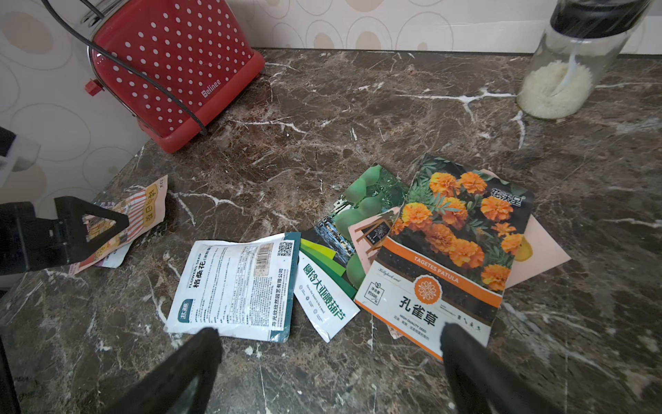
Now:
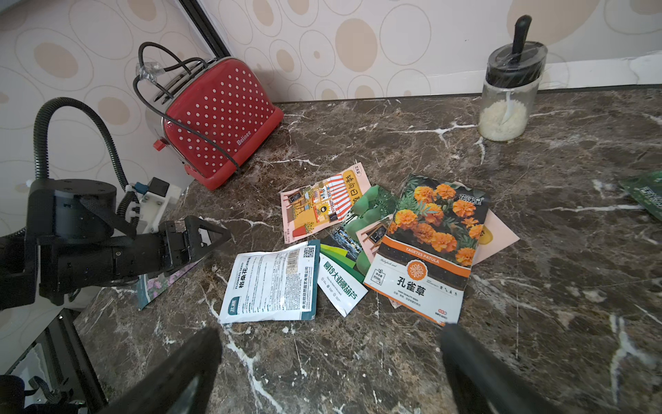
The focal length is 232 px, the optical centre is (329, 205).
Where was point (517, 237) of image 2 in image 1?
[568, 256]
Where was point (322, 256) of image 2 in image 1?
[302, 255]
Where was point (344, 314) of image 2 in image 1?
[327, 338]
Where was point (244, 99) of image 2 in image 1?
[210, 34]
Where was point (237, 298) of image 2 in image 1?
[190, 301]
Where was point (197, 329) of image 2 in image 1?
[138, 335]
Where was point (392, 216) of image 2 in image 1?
[398, 211]
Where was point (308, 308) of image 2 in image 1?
[280, 327]
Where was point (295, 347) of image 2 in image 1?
[260, 377]
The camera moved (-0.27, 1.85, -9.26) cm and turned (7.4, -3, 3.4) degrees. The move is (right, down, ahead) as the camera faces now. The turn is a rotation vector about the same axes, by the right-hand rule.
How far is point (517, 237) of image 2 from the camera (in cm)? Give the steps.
Same point in image 1: (568, 256)
Lens distortion: small
With the camera's turn undone = (568, 256) rotated by (-7.4, 3, -3.4) degrees = (608, 276)
Parallax in x = 608 - 517 = 91 px
Pixels from centre = 608 - 329 = 279 px
Depth = (focal length · move right - pixels from centre · move ahead) / parallax = (232 · (-0.27) - 279 · (-9.26)) / 91 = (-62.64 - (-2583.54)) / 91 = 2520.9 / 91 = 27.7 cm
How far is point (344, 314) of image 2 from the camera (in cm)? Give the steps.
Same point in image 1: (327, 338)
Lens distortion: small, but non-square pixels can throw off triangulation
Depth by eye ≈ 30.4 cm
